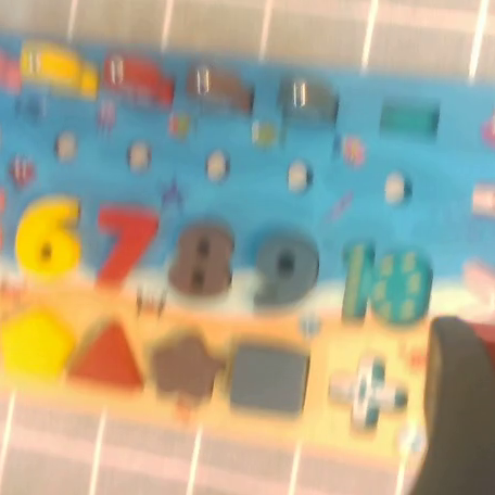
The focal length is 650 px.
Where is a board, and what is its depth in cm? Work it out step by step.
Position in the image: (339, 221)
Edges: (246, 439), (285, 67)
Span in the image = sqrt((285 - 246)**2 + (439 - 67)**2) = 374 px
Real span ~ 17.9 cm
Depth = focal length * real span / span in the image = 650 * 17.9 / 374 = 31.1 cm
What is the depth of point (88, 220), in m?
0.325
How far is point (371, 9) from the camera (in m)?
0.309
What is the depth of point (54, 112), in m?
0.329
